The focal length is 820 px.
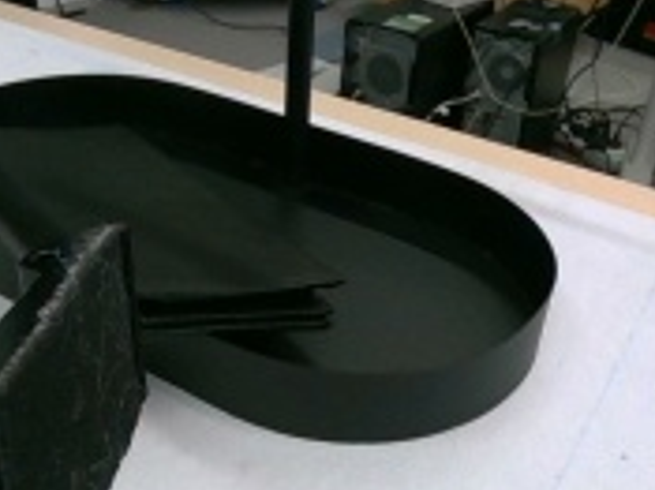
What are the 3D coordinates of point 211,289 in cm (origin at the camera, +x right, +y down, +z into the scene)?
(-3.8, 1.5, 26.6)

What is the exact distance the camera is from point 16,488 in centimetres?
7.3

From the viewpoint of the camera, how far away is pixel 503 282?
0.34 metres

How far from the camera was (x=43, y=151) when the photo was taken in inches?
14.04

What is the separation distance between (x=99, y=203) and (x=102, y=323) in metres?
0.23

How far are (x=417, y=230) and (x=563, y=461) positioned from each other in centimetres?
14.3

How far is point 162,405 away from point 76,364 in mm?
190

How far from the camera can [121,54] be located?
0.58 m

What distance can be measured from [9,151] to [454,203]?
0.19 m

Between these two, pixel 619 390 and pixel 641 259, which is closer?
pixel 619 390

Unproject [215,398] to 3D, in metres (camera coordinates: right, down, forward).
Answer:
(-0.037, 0.051, 0.266)

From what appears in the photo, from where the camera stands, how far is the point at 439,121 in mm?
1821

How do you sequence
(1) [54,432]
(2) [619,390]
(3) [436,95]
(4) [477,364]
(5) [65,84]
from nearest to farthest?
(1) [54,432]
(4) [477,364]
(2) [619,390]
(5) [65,84]
(3) [436,95]

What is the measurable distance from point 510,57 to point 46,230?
62.84 inches

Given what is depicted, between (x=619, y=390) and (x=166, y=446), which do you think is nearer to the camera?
(x=166, y=446)

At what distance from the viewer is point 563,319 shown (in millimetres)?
324

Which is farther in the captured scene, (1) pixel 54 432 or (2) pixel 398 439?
(2) pixel 398 439

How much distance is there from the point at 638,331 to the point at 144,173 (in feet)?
0.71

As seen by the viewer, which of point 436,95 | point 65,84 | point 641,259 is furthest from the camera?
point 436,95

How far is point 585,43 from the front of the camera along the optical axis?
2.62m

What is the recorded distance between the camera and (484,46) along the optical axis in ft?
5.81

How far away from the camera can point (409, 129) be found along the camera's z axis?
531mm

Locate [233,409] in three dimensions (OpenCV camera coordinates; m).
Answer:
(-0.031, 0.054, 0.264)
